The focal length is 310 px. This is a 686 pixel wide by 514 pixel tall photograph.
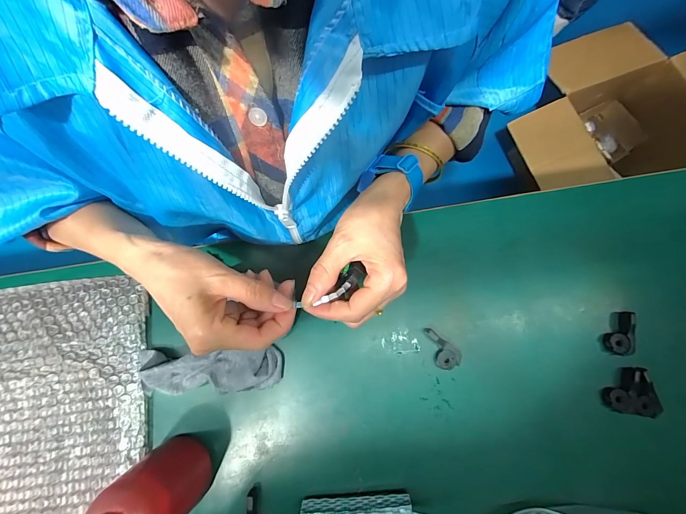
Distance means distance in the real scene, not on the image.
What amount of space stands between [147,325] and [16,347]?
0.436ft

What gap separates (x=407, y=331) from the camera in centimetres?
33.0

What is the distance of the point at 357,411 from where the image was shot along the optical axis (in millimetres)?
315

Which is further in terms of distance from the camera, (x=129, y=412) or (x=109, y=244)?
(x=129, y=412)

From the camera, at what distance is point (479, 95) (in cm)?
28.0

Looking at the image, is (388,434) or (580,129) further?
(580,129)

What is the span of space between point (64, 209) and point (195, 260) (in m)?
0.123

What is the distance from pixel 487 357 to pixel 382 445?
140 millimetres

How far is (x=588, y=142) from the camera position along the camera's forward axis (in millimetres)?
886

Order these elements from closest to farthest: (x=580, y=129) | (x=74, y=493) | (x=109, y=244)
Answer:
(x=109, y=244)
(x=74, y=493)
(x=580, y=129)

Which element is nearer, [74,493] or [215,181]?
[215,181]

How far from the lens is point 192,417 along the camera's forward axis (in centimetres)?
31.7

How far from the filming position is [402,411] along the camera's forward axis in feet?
1.029

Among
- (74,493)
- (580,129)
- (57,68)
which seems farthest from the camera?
(580,129)

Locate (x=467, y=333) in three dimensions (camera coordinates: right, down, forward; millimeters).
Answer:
(134, 83, 330)

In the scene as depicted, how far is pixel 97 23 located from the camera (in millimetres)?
136

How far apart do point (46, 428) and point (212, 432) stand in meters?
0.161

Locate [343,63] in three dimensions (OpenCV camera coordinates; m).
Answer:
(0.000, -0.100, 0.158)

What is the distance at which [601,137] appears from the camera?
111.0 cm

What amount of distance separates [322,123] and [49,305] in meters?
0.364

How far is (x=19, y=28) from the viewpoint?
14.2 cm

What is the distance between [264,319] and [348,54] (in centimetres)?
17.6

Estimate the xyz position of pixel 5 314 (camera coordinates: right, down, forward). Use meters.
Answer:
(-0.361, 0.061, 0.326)
